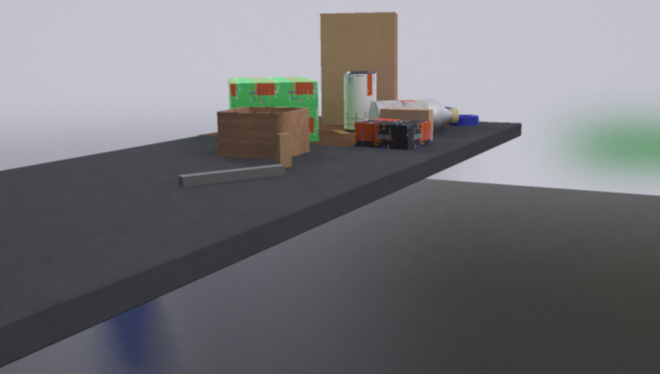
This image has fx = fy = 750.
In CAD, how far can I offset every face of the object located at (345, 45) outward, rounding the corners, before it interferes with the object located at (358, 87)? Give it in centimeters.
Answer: Roughly 7.2 cm
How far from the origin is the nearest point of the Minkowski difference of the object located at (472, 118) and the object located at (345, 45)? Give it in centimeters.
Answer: Roughly 11.6 cm
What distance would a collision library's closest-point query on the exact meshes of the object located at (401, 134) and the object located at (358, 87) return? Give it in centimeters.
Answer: Roughly 14.8 cm
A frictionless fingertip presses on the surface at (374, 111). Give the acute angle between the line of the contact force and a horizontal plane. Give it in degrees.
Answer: Roughly 1 deg
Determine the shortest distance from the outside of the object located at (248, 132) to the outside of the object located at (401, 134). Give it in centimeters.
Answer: Roughly 9.3 cm
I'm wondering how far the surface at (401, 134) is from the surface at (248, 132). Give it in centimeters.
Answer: Roughly 25.9 cm
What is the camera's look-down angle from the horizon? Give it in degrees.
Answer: Roughly 11 deg
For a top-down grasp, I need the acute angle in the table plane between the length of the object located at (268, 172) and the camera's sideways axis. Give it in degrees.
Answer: Roughly 33 deg
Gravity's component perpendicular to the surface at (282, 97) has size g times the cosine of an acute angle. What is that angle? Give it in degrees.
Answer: Roughly 90 deg
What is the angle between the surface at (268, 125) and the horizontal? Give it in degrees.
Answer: Roughly 90 deg
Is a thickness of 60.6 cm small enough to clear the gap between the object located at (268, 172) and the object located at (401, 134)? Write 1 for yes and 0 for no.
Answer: 0
